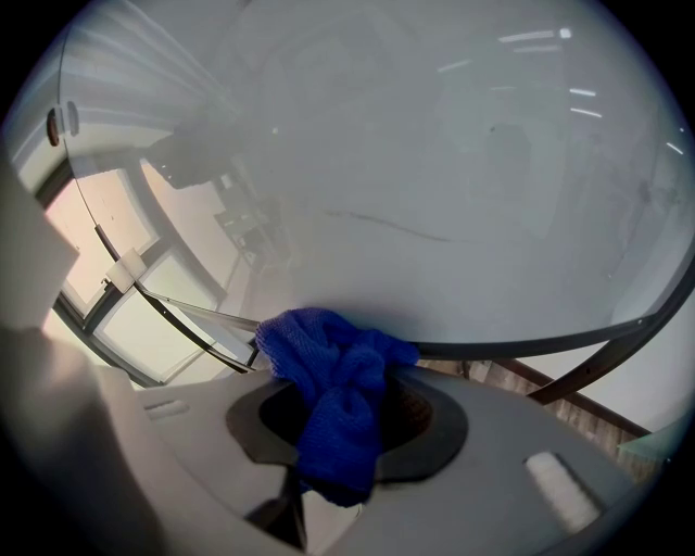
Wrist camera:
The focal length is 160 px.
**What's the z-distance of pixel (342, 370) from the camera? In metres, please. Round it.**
0.08 m.

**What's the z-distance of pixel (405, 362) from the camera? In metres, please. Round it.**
0.09 m.

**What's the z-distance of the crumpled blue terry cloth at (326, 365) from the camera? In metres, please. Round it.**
0.08 m.

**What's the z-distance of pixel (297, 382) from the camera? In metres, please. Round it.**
0.07 m.

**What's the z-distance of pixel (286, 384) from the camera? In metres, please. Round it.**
0.07 m.

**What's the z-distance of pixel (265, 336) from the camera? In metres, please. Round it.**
0.08 m.

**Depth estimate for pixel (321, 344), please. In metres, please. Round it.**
0.08 m.

